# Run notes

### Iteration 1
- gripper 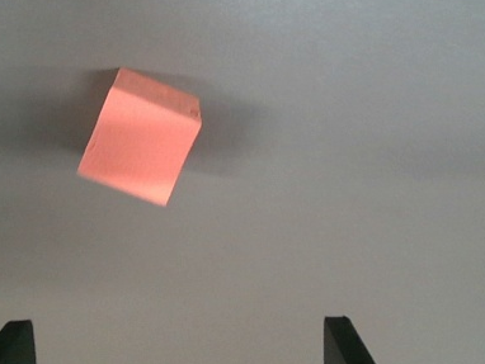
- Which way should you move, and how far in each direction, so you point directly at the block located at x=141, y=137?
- 3.2 cm left and 4.9 cm up

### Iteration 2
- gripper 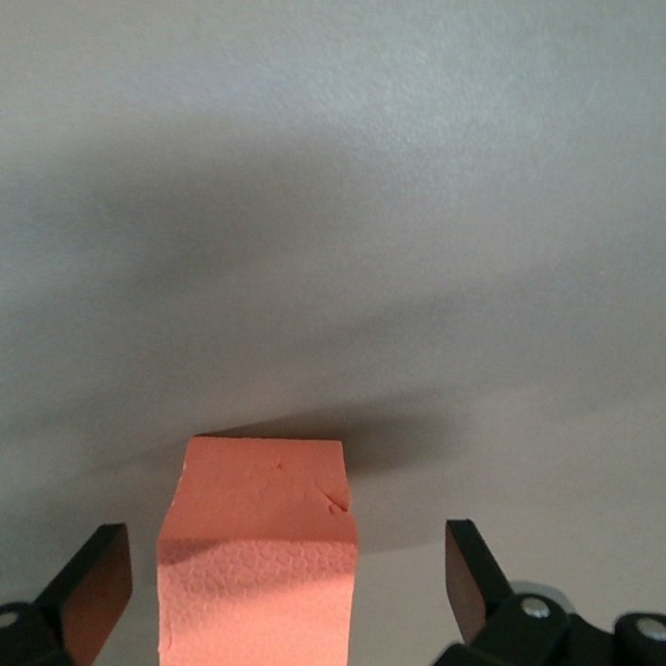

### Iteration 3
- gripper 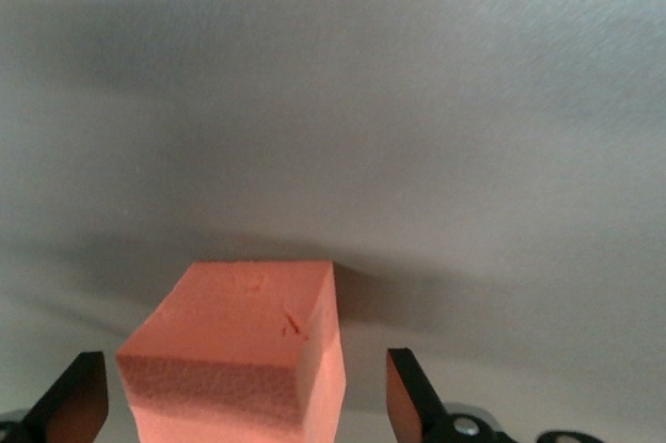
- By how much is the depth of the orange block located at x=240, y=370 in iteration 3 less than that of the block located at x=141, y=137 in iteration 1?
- 17.9 cm
